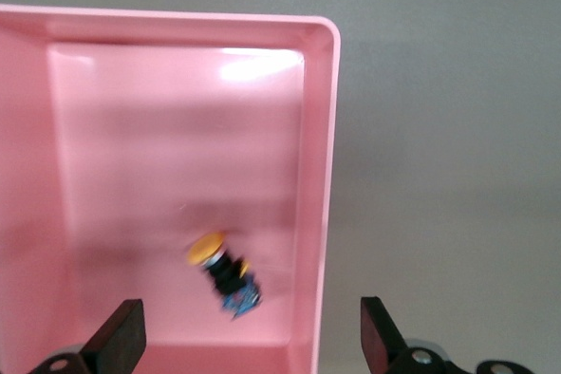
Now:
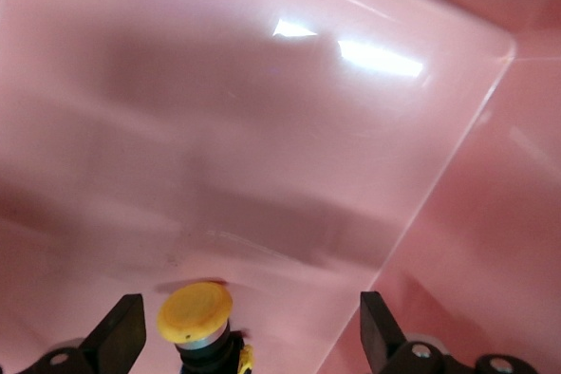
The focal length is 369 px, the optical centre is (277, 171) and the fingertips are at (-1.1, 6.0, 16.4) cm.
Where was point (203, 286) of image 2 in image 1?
[207, 236]
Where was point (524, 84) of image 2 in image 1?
[311, 67]
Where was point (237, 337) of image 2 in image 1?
[241, 261]
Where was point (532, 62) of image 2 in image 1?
[311, 57]
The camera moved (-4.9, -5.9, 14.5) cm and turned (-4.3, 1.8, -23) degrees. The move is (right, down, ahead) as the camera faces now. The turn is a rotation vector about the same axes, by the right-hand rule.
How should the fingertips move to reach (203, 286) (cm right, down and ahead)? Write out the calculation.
In image 1: (207, 236)
Lens distortion: small
With the camera's turn undone = (207, 236) rotated by (4.3, -1.8, 23) degrees = (181, 174)
Parallax in y = 174 - 286 = -112 px
Pixels from centre = 174 - 171 = 3 px
Depth = (focal length · move down - pixels from centre · move ahead) / parallax = (369 · (-5.9) - 3 · 14.5) / (-112) = (-2177.1 - 43.5) / (-112) = -2220.6 / (-112) = 19.8 cm
Right of the camera = (x - centre x) · depth / focal length = (203 - 277) · 19.8 / 369 = -4.0 cm
Down from the camera = (y - centre y) · depth / focal length = (286 - 171) · 19.8 / 369 = 6.2 cm
Offset = (right, down, depth) - fingertips = (-4.0, 6.2, 19.8) - (-1.1, 6.0, 16.4) = (-2.9, 0.2, 3.4) cm
Would closing now pinch that exact spot? no
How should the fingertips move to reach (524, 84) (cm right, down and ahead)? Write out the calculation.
In image 1: (311, 67)
Lens distortion: small
With the camera's turn undone = (311, 67) rotated by (4.3, -1.8, 23) degrees = (344, 58)
Parallax in x = 344 - 524 = -180 px
Pixels from centre = 344 - 277 = 67 px
Depth = (focal length · move right - pixels from centre · move ahead) / parallax = (369 · (-4.9) - 67 · 14.5) / (-180) = (-1808.1 - 971.5) / (-180) = -2779.6 / (-180) = 15.4 cm
Right of the camera = (x - centre x) · depth / focal length = (524 - 277) · 15.4 / 369 = 10.3 cm
Down from the camera = (y - centre y) · depth / focal length = (84 - 171) · 15.4 / 369 = -3.6 cm
Offset = (right, down, depth) - fingertips = (10.3, -3.6, 15.4) - (-1.1, 6.0, 16.4) = (11.4, -9.6, -1.0) cm
Would closing now pinch that exact spot? no
